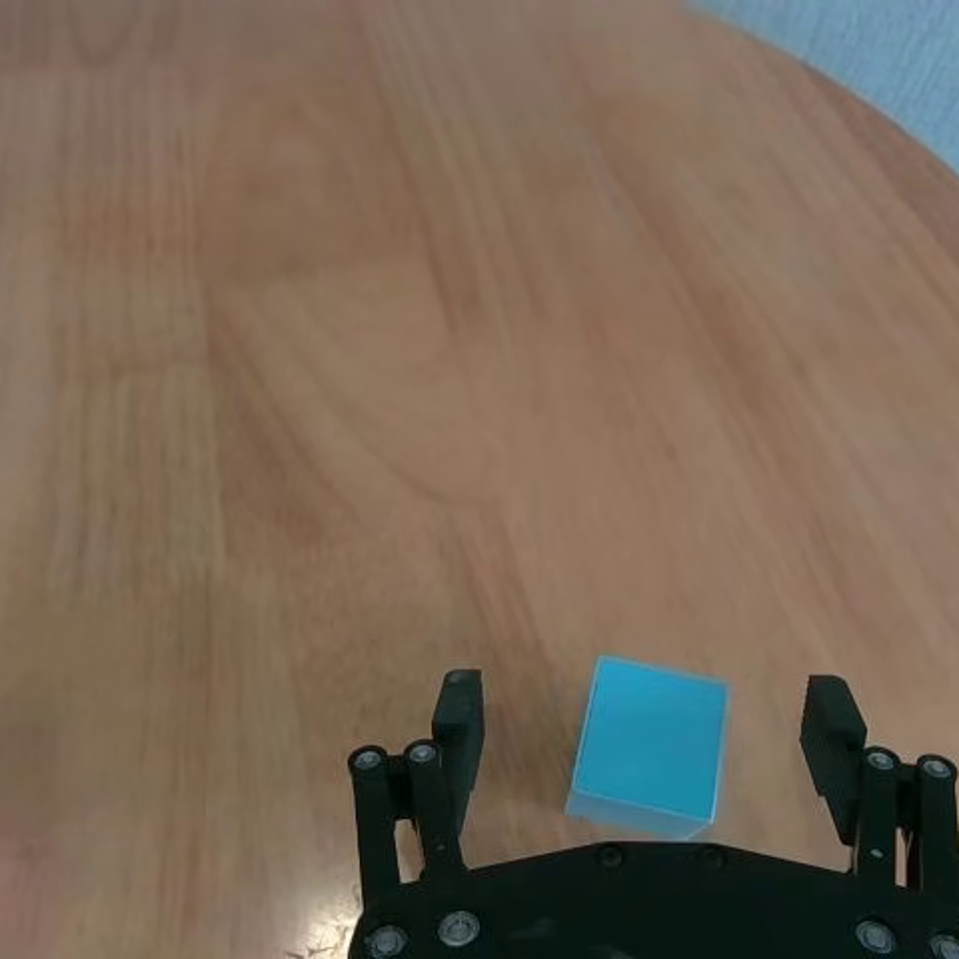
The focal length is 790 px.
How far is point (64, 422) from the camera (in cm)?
23.1
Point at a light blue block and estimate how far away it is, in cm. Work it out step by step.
Location: (644, 744)
Endpoints: (637, 829), (669, 670)
Span in the image = √((669 - 637)² + (829 - 670)²) = 162 px
Real span ≈ 3.6 cm
Depth = focal length × real span / span in the image = 790 × 3.6 / 162 = 17.6 cm
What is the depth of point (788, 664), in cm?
21.4
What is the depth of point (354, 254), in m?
0.28
